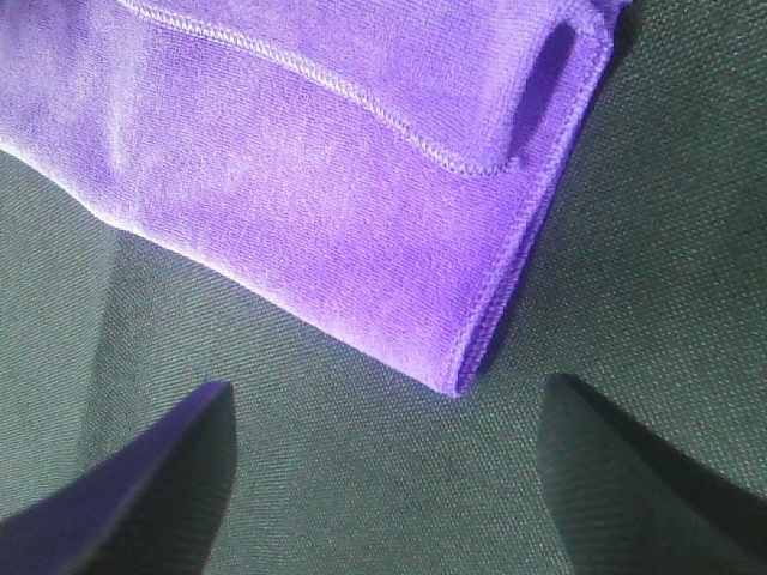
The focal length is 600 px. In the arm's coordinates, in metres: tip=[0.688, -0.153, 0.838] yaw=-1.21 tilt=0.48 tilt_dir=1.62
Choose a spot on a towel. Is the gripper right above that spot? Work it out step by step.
Towel: pixel (301, 180)
Going straight down, the gripper lands at: (495, 309)
Offset right in the picture: about -0.073 m
Offset up in the picture: about 0.039 m
Picture right, in the arm's axes = (cos(yaw), sin(yaw)) = (cos(-1.21), sin(-1.21)) = (0.353, -0.936)
Picture up, in the arm's axes = (-sin(yaw), cos(yaw)) = (0.936, 0.353)
Move = offset right * picture right + offset up * picture up = -0.073 * (0.353, -0.936) + 0.039 * (0.936, 0.353) = (0.011, 0.082) m
New position = tip + move = (0.688, -0.153) + (0.011, 0.082) = (0.699, -0.071) m
Distance to move = sqrt(0.011^2 + 0.082^2) = 0.083 m
Lined up (within 0.02 m)? 0.083 >= 0.02, so no
